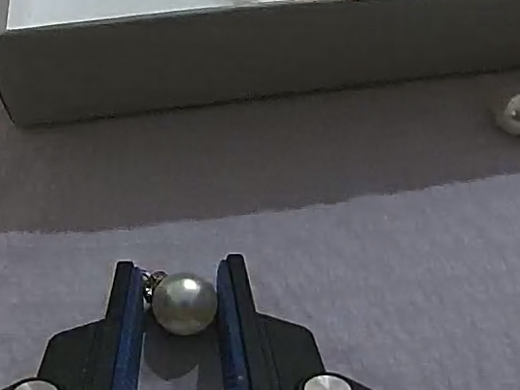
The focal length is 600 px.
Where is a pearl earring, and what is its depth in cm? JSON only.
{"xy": [182, 303], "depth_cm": 11.6}
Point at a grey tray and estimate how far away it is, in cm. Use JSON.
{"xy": [375, 40], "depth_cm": 14.4}
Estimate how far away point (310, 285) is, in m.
0.13
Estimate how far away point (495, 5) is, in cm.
13.7
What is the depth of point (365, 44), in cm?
14.4
